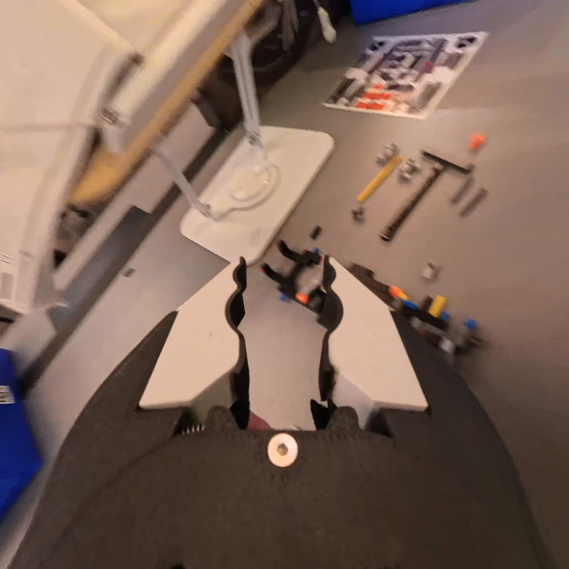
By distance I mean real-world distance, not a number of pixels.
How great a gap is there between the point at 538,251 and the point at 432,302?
0.091 meters

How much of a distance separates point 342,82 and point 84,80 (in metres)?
0.359

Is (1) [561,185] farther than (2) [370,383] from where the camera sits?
Yes

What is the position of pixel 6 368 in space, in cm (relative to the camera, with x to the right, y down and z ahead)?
(-45.9, 13.8, 39.3)

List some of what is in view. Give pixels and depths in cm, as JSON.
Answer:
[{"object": "yellow axle", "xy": [378, 178], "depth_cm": 27.5}, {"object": "grey table", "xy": [508, 277], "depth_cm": 19.7}, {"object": "long black toothed strip", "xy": [409, 203], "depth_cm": 24.6}]

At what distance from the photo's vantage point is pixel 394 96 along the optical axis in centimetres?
31.9

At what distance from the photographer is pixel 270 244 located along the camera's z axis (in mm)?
304

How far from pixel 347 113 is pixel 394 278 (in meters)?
0.264

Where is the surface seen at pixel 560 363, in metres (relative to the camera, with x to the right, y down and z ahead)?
(0.192, 0.055, 0.166)

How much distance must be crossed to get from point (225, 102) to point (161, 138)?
266 mm

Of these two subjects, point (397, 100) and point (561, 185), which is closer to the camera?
point (561, 185)

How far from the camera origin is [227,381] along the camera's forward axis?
0.224 ft

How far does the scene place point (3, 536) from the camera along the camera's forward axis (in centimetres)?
28.3

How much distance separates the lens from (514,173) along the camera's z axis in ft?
0.743

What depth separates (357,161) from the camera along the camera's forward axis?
0.990 feet

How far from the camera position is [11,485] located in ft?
0.885

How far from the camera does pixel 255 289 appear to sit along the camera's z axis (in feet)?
0.937
